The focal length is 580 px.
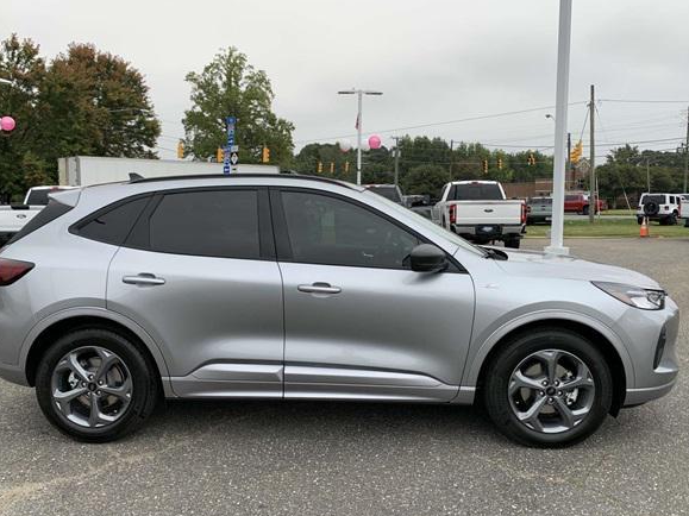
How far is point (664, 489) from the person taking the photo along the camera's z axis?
308 centimetres

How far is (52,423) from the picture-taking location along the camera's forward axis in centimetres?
360

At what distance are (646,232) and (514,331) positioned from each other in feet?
73.3

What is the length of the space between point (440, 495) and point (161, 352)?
71.2 inches

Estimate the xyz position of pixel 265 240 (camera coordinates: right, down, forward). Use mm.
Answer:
(-485, -106, 3576)

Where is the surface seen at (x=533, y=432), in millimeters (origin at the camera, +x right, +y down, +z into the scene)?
(1135, 1047, 3494)

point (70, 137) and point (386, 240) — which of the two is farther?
point (70, 137)

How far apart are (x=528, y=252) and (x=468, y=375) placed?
1.33 metres

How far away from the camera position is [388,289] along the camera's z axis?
11.2 ft

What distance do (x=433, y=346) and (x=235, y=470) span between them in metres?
1.34

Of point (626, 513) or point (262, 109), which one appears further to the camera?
point (262, 109)

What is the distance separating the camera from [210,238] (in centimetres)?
362

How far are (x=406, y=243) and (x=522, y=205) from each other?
447 inches

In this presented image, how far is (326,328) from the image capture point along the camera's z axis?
3429 millimetres

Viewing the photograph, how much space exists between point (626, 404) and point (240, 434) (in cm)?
239

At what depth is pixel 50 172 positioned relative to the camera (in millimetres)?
32103

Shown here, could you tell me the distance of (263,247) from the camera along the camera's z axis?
3.56 m

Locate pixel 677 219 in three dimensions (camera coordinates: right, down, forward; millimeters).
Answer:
(19399, -2249, 34137)

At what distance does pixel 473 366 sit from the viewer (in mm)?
3448

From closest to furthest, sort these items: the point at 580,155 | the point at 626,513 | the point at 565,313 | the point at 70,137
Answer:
the point at 626,513 → the point at 565,313 → the point at 70,137 → the point at 580,155

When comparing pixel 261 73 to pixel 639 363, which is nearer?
pixel 639 363

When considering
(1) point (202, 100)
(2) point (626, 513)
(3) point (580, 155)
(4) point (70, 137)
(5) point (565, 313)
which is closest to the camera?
(2) point (626, 513)

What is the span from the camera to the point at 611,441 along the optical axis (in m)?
3.66
